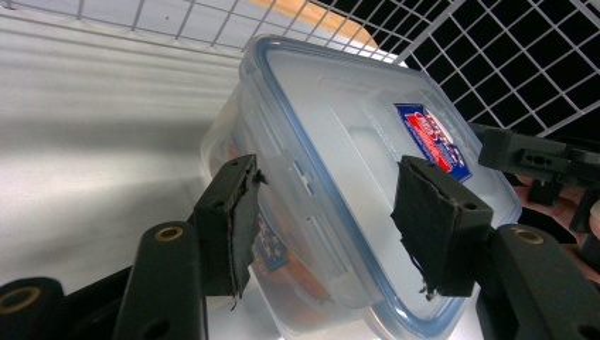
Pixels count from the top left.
Of point (96, 82) and point (78, 281), the camera is farther from point (96, 82).
A string stretched from the container at (353, 190) to point (418, 244) would measure 0.9 inches.
Point (101, 68) is farther from the camera than the container at (353, 190) by 2.1 inches.
The distance between the lens and point (354, 267) is 3.1 inches.
Looking at point (418, 244) and point (112, 24), what sits nearer the lens is point (418, 244).
Relative to the camera, point (254, 81) sits at a depth of 3.7 inches.
